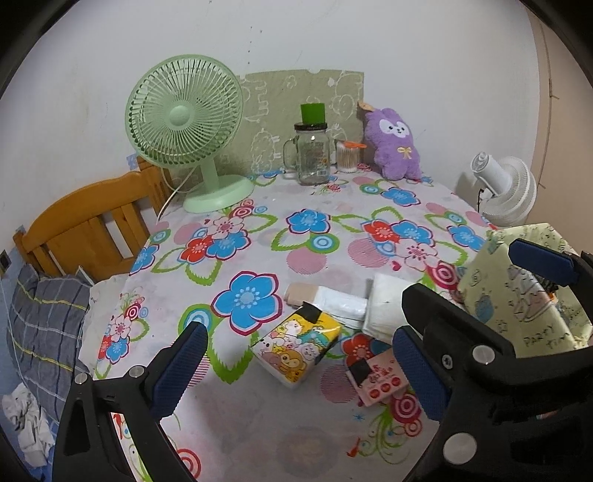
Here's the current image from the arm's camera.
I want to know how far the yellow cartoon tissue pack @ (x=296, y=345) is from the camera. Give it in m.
0.187 m
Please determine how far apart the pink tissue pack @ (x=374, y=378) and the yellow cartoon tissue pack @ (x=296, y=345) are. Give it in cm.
7.6 cm
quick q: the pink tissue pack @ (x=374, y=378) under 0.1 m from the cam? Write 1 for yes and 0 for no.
0
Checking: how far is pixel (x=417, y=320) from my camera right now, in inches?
3.1 in
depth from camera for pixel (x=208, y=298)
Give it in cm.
26.5 cm
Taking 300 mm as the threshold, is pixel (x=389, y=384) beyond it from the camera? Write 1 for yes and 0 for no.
0
